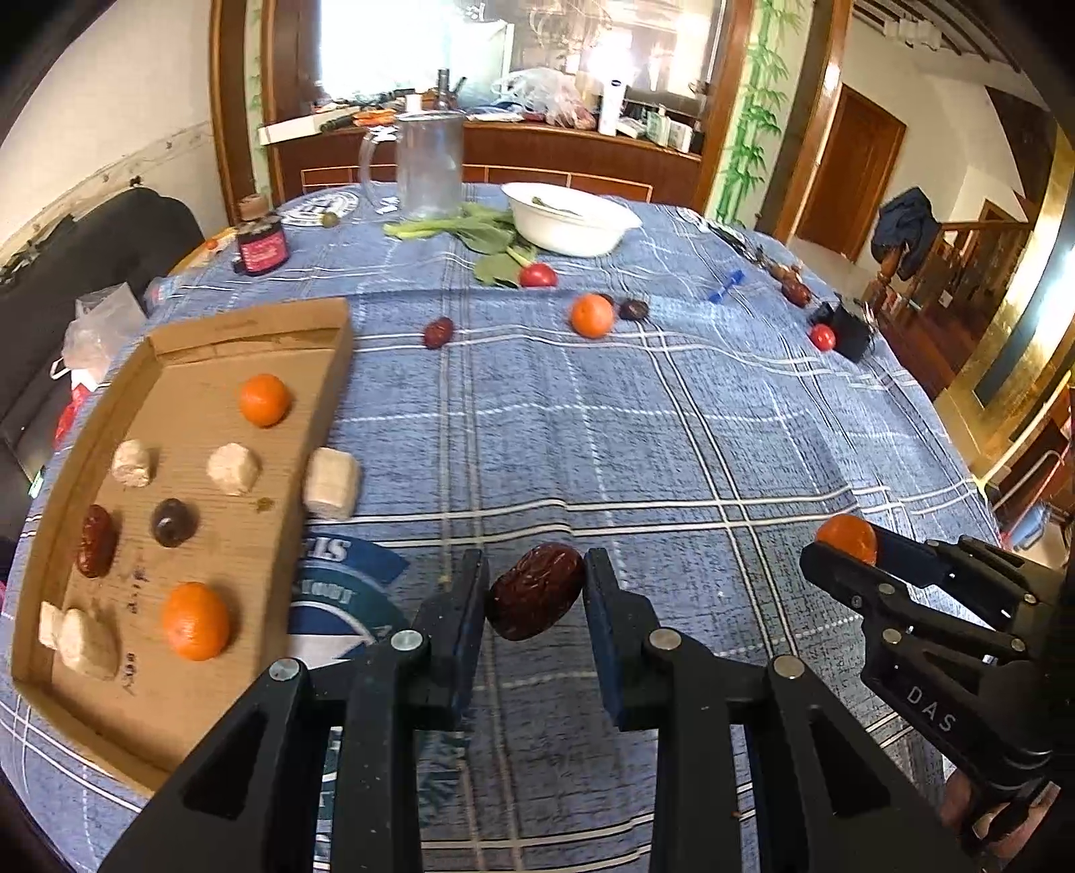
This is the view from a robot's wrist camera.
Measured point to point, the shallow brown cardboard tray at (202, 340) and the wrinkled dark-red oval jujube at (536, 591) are 13 in apart.
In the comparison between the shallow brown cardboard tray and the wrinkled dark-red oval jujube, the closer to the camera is the wrinkled dark-red oval jujube.
